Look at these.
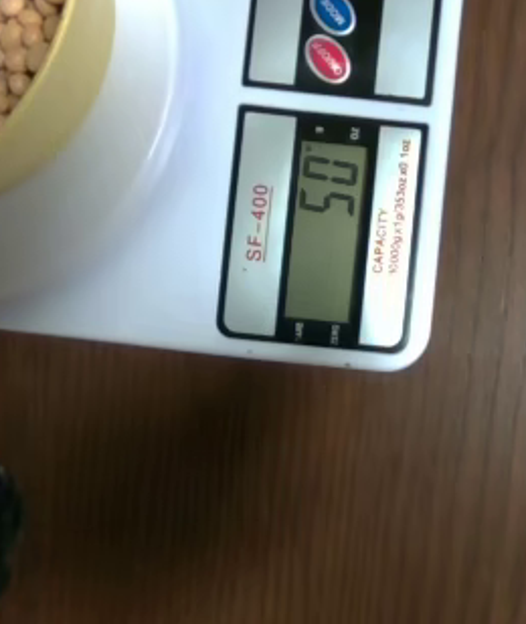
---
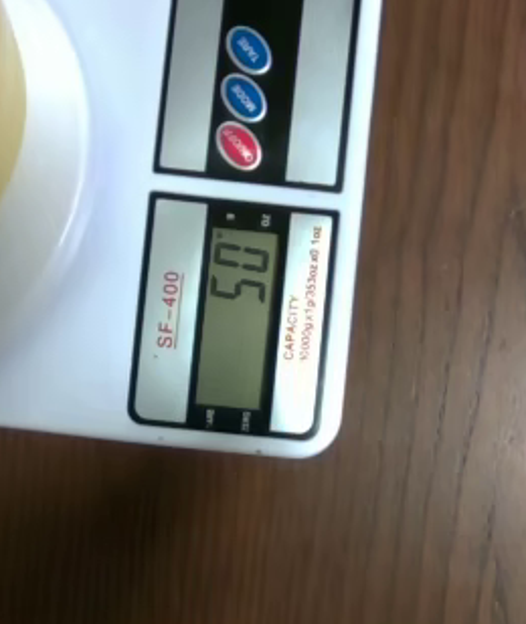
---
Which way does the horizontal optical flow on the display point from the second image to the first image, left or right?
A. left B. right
B
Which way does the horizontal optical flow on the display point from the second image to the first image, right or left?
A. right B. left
A
